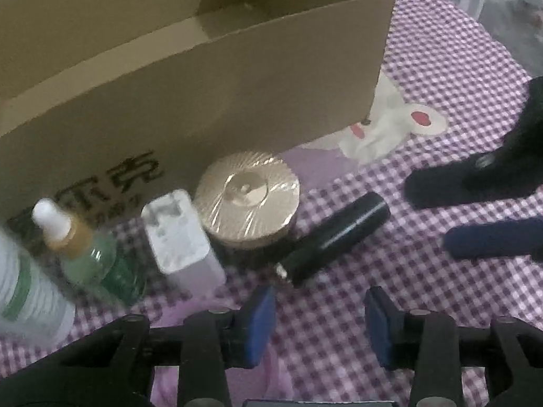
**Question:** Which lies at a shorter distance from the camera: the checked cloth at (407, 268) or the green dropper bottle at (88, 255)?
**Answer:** the green dropper bottle

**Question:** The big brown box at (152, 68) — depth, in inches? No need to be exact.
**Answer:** roughly 6 in

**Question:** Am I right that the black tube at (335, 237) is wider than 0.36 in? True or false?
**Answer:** true

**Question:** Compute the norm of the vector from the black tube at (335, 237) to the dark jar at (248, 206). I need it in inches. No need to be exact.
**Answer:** roughly 2 in

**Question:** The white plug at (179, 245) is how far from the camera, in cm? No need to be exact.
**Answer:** roughly 17 cm

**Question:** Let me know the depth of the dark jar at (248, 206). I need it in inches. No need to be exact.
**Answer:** roughly 8 in

